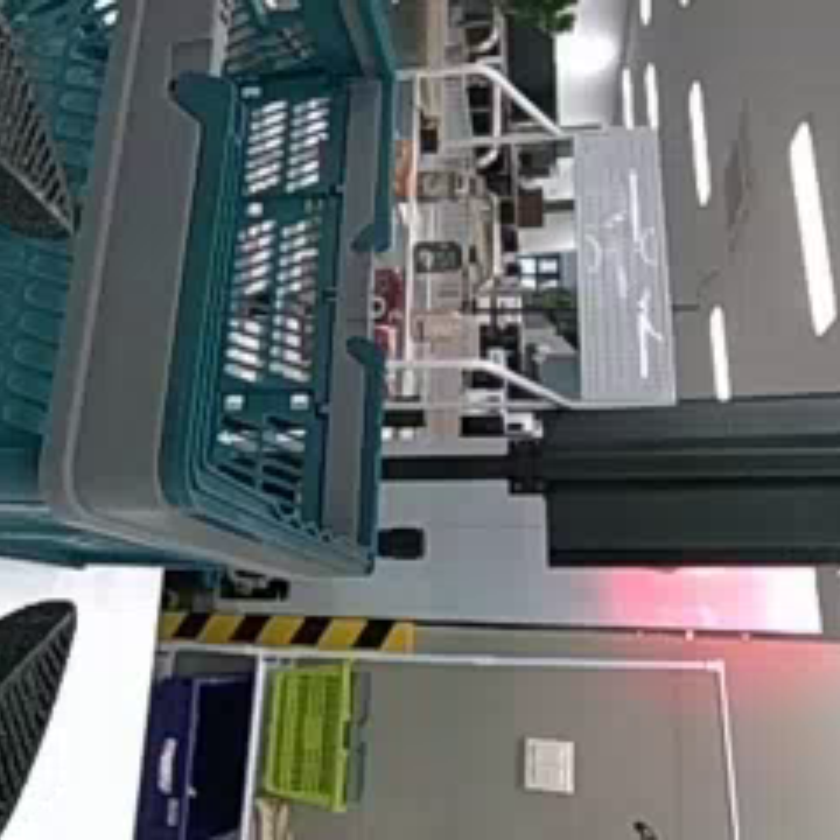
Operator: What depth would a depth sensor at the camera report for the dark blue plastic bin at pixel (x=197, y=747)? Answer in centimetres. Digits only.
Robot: 188.2
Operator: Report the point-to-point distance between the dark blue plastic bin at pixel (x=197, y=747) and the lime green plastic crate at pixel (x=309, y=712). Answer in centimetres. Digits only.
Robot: 29.9
